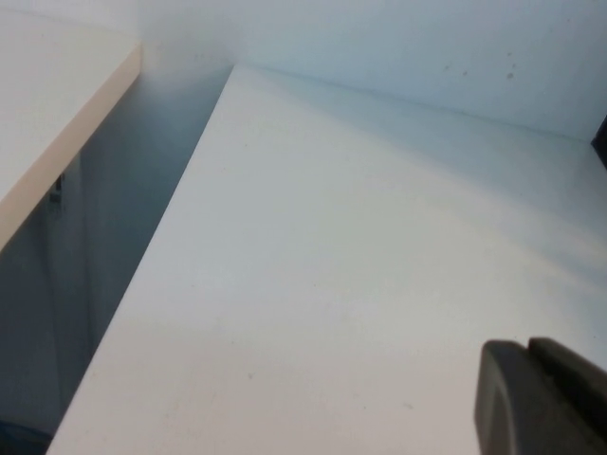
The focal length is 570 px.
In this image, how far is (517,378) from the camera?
0.09 meters

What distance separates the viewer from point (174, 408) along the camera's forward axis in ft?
0.89

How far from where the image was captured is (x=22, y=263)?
0.69 metres

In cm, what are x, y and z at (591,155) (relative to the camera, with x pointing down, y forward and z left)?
(-7.8, 57.0, -28.8)

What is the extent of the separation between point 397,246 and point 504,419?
307mm

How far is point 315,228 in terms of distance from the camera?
1.302 feet

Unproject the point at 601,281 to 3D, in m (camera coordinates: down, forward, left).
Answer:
(0.033, 0.416, -0.217)

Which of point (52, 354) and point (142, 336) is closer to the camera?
point (142, 336)

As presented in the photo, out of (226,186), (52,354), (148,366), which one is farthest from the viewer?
(52,354)

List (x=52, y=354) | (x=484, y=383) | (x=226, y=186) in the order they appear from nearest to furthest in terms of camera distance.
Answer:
(x=484, y=383) → (x=226, y=186) → (x=52, y=354)

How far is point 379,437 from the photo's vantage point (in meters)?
0.28

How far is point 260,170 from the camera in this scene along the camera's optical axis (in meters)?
0.44

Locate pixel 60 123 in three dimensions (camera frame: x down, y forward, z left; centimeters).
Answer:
(-8.5, 44.1, 18.3)

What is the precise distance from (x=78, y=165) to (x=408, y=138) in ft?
1.13

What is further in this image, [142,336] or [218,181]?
[218,181]

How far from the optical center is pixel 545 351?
0.10 metres

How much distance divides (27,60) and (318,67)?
0.867 feet

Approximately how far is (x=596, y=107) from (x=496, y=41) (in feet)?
0.41

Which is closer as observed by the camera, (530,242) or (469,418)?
(469,418)

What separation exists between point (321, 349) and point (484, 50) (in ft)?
1.21

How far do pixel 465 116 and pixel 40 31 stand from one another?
0.42 metres

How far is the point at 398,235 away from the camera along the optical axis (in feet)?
1.35

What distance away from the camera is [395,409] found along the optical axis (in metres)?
0.29
